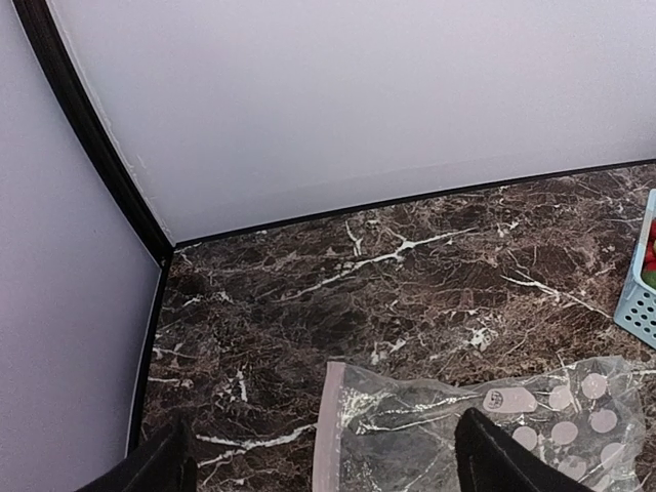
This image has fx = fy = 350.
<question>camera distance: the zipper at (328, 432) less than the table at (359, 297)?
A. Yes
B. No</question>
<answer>A</answer>
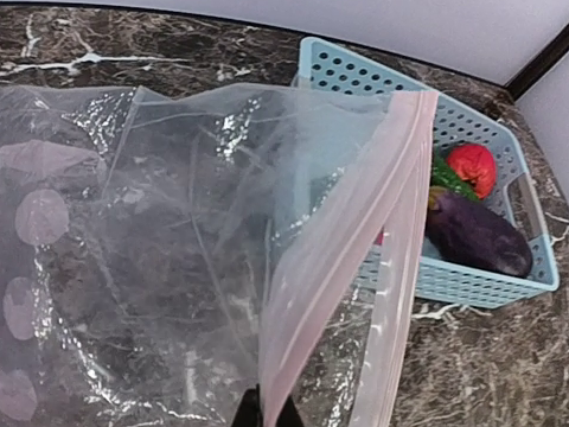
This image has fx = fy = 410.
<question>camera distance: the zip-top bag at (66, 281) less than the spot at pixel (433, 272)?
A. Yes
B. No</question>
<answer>A</answer>
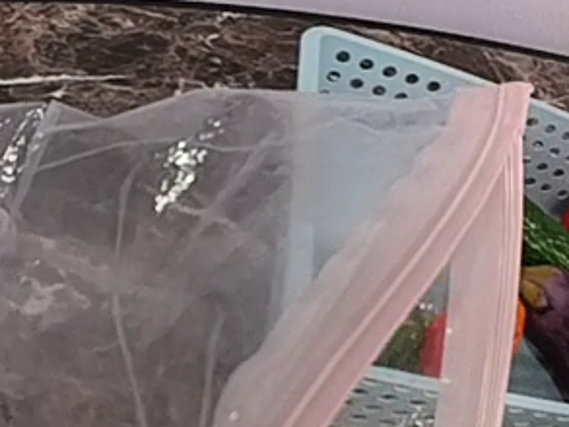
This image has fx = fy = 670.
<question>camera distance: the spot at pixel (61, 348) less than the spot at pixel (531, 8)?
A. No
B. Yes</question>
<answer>B</answer>
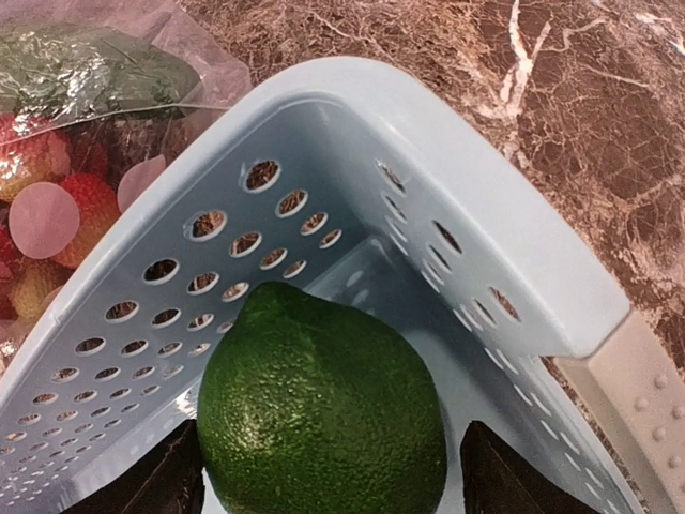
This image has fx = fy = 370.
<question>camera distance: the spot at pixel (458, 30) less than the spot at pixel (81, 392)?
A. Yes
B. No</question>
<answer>B</answer>
